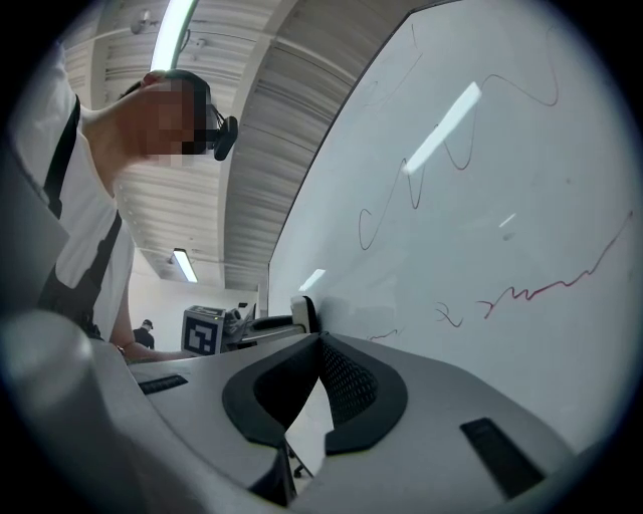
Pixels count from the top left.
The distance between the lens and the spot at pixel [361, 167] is 9.4 inches.
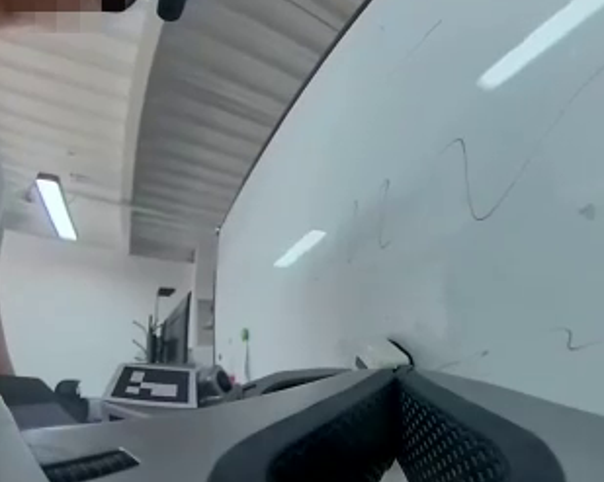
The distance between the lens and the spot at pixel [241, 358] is 28.3 inches.
